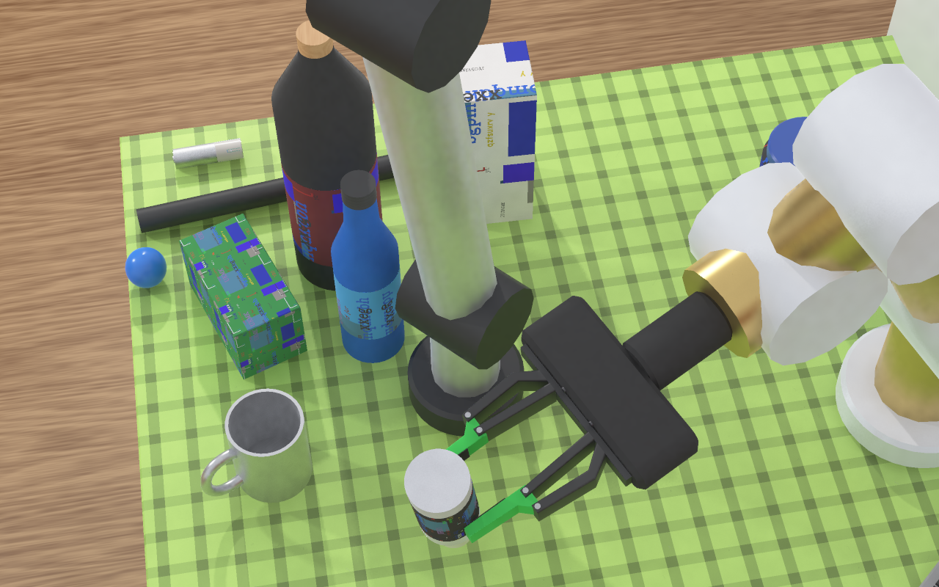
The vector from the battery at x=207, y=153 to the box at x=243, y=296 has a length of 0.2 m.
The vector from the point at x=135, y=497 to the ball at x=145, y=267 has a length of 0.8 m.
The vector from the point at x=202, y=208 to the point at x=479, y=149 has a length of 0.3 m.
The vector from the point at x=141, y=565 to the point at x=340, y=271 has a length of 1.0 m.
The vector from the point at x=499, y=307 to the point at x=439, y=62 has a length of 0.4 m.
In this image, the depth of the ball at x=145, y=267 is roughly 1.6 m.
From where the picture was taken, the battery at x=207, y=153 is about 1.7 m away.
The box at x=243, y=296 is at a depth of 1.5 m.
